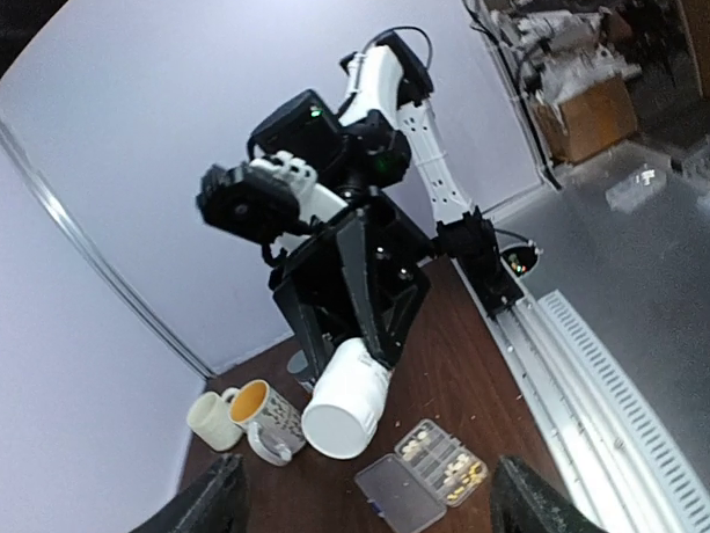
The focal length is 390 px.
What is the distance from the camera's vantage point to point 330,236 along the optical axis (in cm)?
22.7

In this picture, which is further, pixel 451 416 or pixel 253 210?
pixel 451 416

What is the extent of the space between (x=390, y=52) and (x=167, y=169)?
21.86 inches

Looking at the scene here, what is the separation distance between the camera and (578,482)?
331mm

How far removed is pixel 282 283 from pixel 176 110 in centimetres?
66.6

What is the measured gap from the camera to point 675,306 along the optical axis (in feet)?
1.328

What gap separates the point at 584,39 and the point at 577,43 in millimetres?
21

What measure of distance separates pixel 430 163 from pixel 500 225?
300 mm

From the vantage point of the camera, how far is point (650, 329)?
0.409 meters

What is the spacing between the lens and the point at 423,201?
844 mm

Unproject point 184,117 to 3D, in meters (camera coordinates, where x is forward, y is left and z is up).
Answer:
(0.724, 0.356, 0.311)

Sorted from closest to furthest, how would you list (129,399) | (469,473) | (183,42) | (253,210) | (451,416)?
(253,210) < (469,473) < (451,416) < (183,42) < (129,399)

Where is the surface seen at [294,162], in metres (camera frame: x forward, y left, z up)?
(0.223, 0.036, 0.061)

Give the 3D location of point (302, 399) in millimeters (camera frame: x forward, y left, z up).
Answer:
(710, 100, -252)

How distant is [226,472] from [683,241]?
678 millimetres

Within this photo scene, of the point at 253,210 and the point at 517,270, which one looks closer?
the point at 253,210

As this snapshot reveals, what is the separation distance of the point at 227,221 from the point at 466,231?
1.529 feet

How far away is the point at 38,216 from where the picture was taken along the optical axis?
0.732 m

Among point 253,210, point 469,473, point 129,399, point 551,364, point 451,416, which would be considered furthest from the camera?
point 129,399

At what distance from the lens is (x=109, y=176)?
2.518 ft

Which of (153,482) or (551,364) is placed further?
(153,482)

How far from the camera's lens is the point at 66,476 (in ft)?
1.653

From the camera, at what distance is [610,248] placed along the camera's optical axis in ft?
1.825
